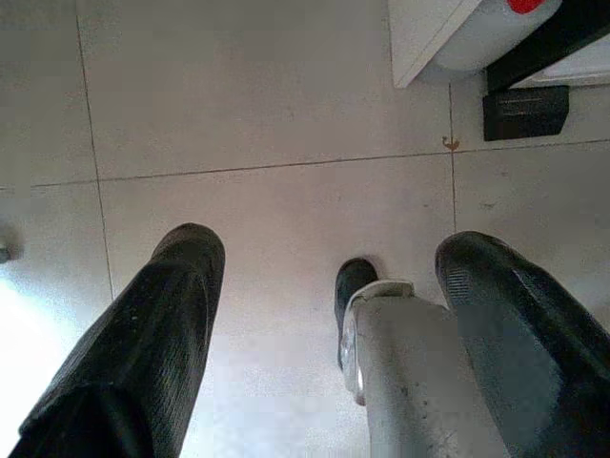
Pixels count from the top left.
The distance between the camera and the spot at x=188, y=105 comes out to 61 cm.
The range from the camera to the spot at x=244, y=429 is 66 cm.
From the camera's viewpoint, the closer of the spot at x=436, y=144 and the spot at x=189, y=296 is the spot at x=189, y=296.
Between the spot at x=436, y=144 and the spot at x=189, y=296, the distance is 60 cm.
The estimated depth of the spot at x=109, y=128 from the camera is 62 cm.
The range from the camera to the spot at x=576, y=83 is 57 cm.
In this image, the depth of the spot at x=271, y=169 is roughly 62 cm.
